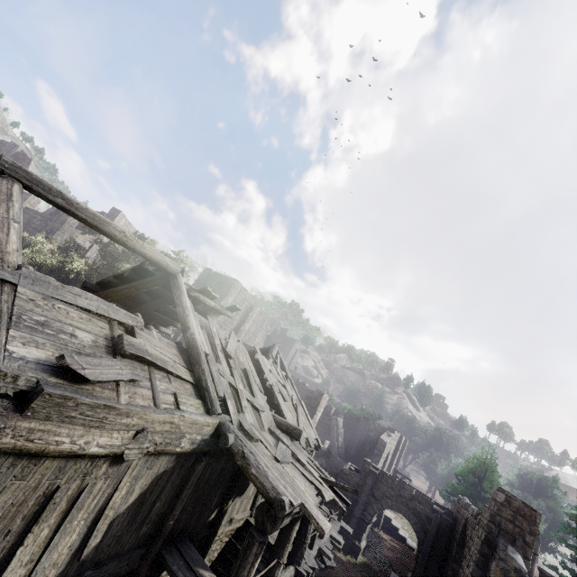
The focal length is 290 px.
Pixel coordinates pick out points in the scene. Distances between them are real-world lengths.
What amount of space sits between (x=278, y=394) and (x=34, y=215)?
32.0 m

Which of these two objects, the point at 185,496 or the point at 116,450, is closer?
the point at 116,450

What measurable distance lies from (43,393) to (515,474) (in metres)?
64.0

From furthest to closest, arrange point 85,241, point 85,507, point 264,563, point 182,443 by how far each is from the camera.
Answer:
1. point 85,241
2. point 264,563
3. point 182,443
4. point 85,507

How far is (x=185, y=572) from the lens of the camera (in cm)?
646

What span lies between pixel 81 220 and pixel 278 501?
823 cm

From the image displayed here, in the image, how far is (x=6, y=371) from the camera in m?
3.63

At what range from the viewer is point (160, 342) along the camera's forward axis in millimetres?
7539

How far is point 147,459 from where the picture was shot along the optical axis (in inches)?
225

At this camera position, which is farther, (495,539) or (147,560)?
(495,539)

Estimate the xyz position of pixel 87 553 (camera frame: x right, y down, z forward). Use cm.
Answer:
(-343, 453, 493)

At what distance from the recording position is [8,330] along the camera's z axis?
4.09 meters

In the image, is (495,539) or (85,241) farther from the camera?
(85,241)

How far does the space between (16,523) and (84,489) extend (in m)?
0.82

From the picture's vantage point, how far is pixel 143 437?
5340mm

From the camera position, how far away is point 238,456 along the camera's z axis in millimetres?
6871

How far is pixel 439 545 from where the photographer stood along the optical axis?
16.1 meters

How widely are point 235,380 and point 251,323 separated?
29.0m

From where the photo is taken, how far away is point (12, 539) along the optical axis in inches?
157

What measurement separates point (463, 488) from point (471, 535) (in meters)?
16.2

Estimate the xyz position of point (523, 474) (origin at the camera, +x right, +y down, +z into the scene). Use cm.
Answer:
(3729, 2956, 4581)

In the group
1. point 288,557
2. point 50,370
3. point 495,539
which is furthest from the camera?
point 495,539

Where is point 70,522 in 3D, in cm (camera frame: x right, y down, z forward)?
(-349, 375, 462)
